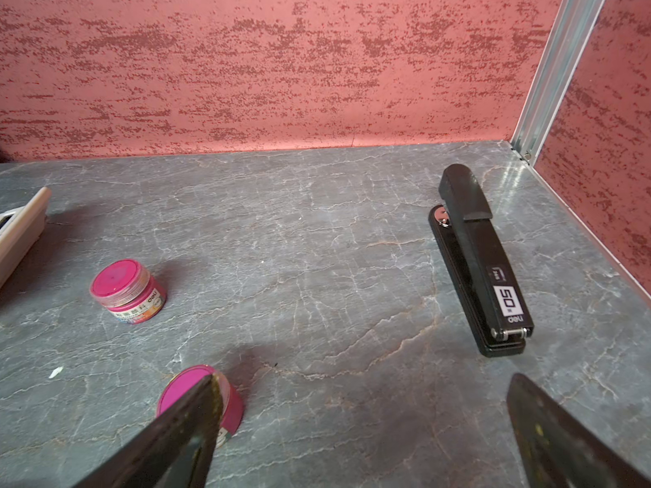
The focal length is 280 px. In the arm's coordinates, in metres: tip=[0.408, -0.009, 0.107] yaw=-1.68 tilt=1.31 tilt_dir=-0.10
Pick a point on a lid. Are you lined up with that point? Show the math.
Lid: at (120, 283)
Going straight down, the gripper lands at: (370, 465)
Offset right in the image ≈ -0.177 m
Offset up in the image ≈ 0.088 m
Image right, in the arm's axes = (cos(yaw), sin(yaw)) = (cos(-1.68), sin(-1.68)) = (-0.109, -0.994)
Image up, in the arm's axes = (-sin(yaw), cos(yaw)) = (0.994, -0.109)
Move = offset right * image right + offset up * image up = -0.177 * (-0.109, -0.994) + 0.088 * (0.994, -0.109) = (0.107, 0.166) m
Goal = tip + move = (0.408, -0.009) + (0.107, 0.166) = (0.515, 0.157) m
Length of the move = sqrt(0.107^2 + 0.166^2) = 0.197 m
Lined up (within 0.02 m)? 0.197 >= 0.02, so no
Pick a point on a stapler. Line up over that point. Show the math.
Stapler: at (460, 221)
Going straight down, the gripper lands at: (370, 465)
Offset right in the image ≈ 0.075 m
Offset up in the image ≈ 0.141 m
Image right, in the arm's axes = (cos(yaw), sin(yaw)) = (cos(-1.68), sin(-1.68)) = (-0.109, -0.994)
Image up, in the arm's axes = (-sin(yaw), cos(yaw)) = (0.994, -0.109)
Move = offset right * image right + offset up * image up = 0.075 * (-0.109, -0.994) + 0.141 * (0.994, -0.109) = (0.132, -0.090) m
Goal = tip + move = (0.408, -0.009) + (0.132, -0.090) = (0.540, -0.099) m
Length of the move = sqrt(0.132^2 + (-0.090)^2) = 0.160 m
Already lined up (within 0.02 m)? 0.160 >= 0.02, so no
